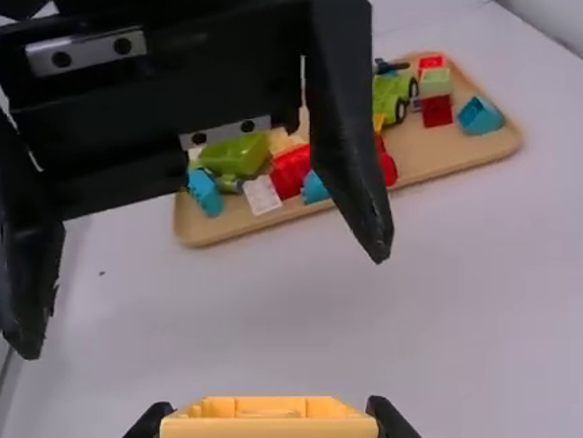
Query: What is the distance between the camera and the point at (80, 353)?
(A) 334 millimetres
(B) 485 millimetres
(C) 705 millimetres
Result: (B) 485 millimetres
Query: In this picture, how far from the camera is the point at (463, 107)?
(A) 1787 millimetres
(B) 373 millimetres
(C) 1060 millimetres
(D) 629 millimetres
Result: (D) 629 millimetres
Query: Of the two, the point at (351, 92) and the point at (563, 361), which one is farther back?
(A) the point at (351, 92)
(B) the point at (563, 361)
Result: (B) the point at (563, 361)
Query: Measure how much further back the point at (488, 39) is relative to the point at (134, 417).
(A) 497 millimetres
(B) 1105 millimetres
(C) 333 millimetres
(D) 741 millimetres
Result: (C) 333 millimetres
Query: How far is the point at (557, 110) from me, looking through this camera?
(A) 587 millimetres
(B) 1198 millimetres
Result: (A) 587 millimetres
